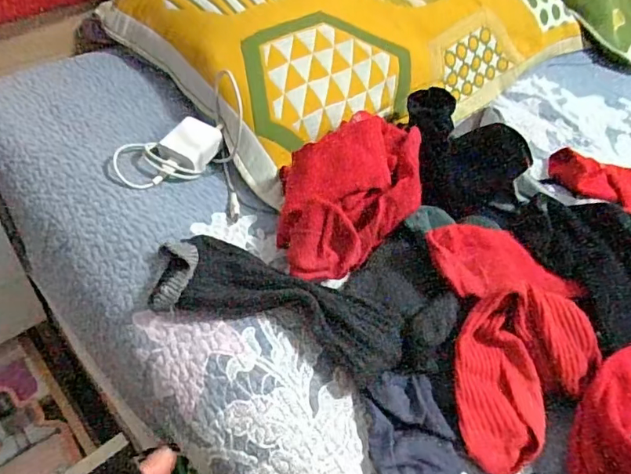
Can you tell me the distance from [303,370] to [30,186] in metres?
0.303

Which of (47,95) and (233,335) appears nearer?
(233,335)

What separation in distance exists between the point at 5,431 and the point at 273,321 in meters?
0.422

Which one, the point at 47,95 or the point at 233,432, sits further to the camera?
the point at 47,95

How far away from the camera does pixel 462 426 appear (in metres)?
0.355

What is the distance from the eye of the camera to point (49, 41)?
605 millimetres

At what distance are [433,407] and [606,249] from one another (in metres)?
0.194

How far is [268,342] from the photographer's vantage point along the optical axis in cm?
38.7

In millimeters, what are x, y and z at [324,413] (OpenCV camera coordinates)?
(6, 127, 363)

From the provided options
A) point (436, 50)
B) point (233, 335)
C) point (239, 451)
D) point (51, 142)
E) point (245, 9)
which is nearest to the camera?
point (239, 451)

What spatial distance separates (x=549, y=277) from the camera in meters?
0.425

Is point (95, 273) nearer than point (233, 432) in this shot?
No

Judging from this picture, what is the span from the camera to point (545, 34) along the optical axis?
2.221 ft

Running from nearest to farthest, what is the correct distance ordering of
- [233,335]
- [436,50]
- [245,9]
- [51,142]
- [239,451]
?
1. [239,451]
2. [233,335]
3. [51,142]
4. [245,9]
5. [436,50]

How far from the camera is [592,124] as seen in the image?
2.076 ft

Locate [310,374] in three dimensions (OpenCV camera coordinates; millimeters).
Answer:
(-5, 104, 378)

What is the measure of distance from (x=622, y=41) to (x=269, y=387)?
73.8 cm

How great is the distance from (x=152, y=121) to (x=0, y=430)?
0.415 meters

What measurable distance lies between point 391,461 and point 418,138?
0.937ft

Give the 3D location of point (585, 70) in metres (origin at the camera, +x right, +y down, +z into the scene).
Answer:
(0.371, -0.229, 0.700)

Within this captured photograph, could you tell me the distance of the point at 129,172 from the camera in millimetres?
463

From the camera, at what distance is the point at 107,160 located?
46.6 centimetres

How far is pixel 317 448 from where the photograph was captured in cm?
34.6
